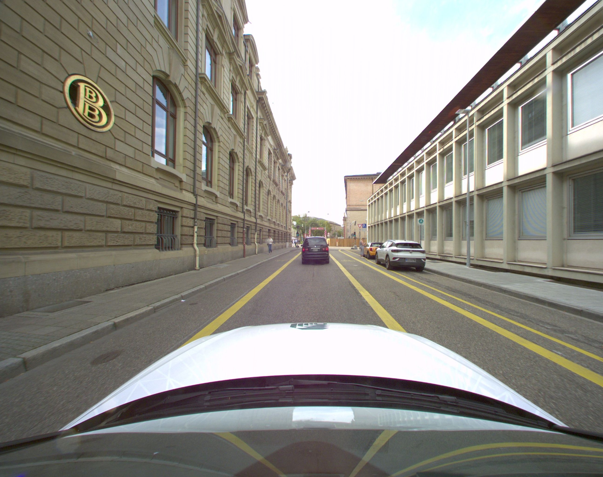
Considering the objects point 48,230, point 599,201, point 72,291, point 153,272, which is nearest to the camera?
point 48,230

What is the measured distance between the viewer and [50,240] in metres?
4.76

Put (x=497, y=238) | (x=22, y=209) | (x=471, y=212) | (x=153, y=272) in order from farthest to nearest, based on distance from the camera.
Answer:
(x=471, y=212) > (x=497, y=238) > (x=153, y=272) > (x=22, y=209)

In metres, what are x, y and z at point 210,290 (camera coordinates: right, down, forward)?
(-3.04, 1.68, 7.22)

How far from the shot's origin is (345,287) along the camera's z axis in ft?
24.0

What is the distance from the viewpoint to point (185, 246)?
979 cm

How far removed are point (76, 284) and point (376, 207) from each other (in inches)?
1299

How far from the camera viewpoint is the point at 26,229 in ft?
14.5

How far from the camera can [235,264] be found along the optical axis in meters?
13.2

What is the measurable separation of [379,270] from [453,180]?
820cm

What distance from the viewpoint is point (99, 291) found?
5794 mm

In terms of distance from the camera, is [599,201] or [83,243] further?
[599,201]

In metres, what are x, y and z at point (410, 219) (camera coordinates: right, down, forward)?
(10.19, -1.66, 21.90)

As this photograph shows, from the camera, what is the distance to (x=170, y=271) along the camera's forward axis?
8614mm

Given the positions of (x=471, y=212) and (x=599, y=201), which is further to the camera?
(x=471, y=212)

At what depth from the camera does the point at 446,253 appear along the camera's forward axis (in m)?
15.7

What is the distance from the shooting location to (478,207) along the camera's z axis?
1221 centimetres

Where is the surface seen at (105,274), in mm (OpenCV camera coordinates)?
(-5276, 972, 5960)

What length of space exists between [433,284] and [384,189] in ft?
78.3

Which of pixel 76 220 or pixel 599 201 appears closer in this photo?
pixel 76 220

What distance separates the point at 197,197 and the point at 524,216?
47.9ft

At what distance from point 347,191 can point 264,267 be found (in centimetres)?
5000

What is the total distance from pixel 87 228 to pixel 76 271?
1.07 metres
